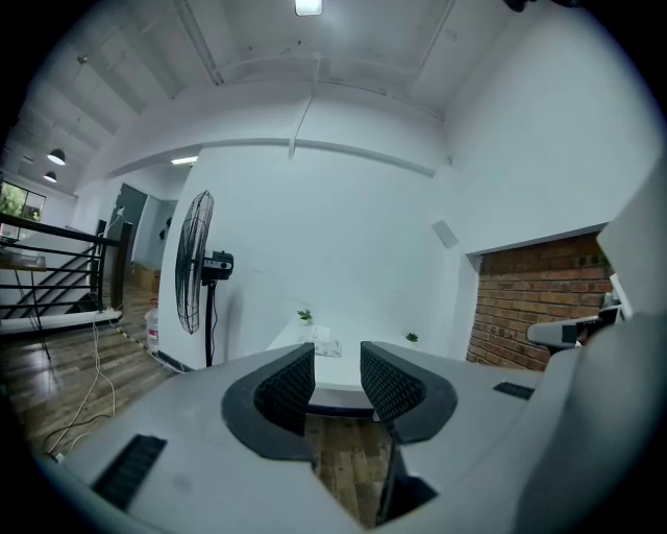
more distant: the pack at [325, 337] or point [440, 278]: Point [440, 278]
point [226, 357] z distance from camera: 93.0 cm
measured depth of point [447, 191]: 98.0 cm
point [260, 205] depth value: 102.5 cm
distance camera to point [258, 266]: 99.7 cm
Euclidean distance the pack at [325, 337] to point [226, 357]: 88.0 cm
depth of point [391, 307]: 103.1 cm
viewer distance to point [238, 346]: 94.5 cm
